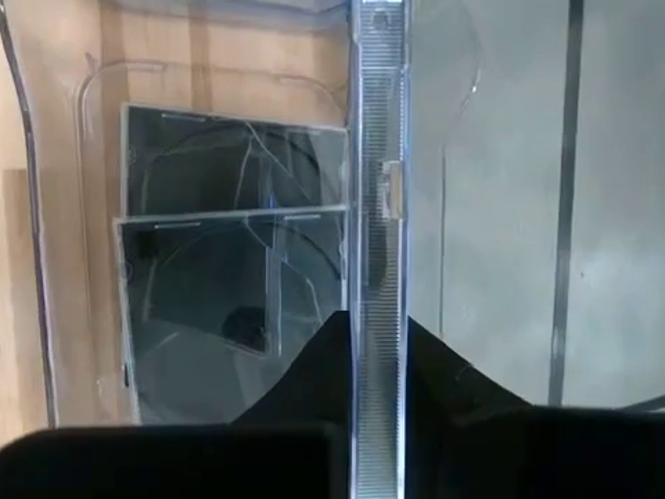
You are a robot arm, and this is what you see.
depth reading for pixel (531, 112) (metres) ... 1.59
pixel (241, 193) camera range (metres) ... 0.25
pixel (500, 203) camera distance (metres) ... 1.56
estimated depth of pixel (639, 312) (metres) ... 1.96
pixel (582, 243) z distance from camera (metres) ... 1.76
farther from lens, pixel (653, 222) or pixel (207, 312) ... pixel (653, 222)
